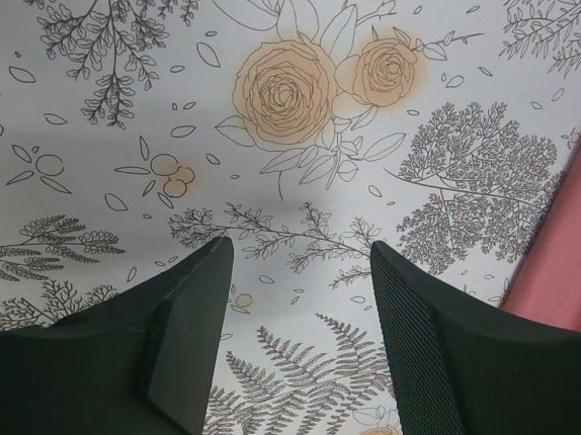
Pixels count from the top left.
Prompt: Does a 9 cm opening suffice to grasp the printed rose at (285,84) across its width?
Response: yes

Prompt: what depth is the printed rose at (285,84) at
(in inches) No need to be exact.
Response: 6 in

